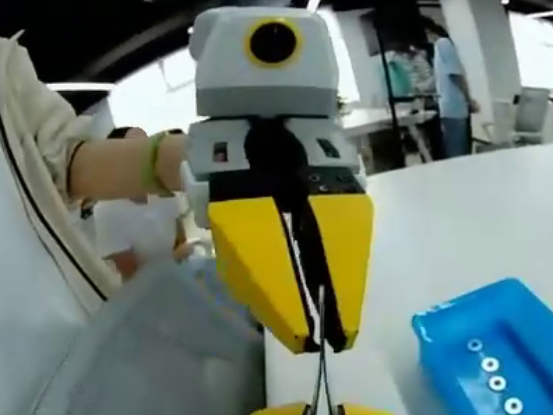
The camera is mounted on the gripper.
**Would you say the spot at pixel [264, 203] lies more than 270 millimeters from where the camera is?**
No.

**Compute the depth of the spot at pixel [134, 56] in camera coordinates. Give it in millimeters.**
The camera is 3744 millimeters from the spot at pixel [134, 56].

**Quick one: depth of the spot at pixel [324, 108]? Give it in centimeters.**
Roughly 15.4 centimeters from the viewpoint.

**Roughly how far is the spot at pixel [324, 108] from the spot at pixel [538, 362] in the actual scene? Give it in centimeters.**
They're about 27.4 centimeters apart.

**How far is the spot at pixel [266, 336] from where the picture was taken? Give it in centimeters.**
About 33.1 centimeters.

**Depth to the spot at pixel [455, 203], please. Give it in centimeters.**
Close to 49.7 centimeters.

